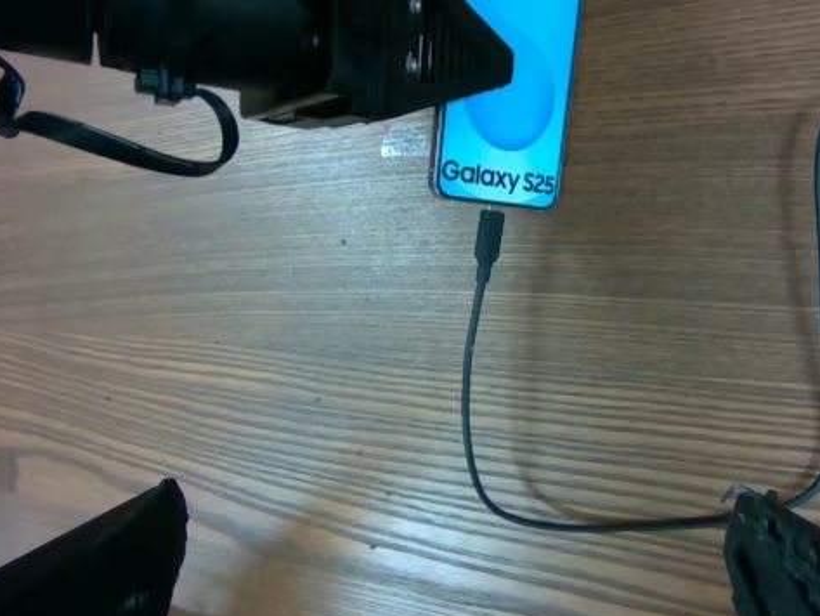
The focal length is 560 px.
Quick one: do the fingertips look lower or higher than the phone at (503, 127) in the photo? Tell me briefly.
The fingertips are lower in the photo.
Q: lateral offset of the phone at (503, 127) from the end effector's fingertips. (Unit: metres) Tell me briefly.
Just about 0.020 m right.
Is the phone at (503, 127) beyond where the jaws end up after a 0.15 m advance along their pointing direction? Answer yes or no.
yes
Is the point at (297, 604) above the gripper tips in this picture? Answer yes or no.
No.
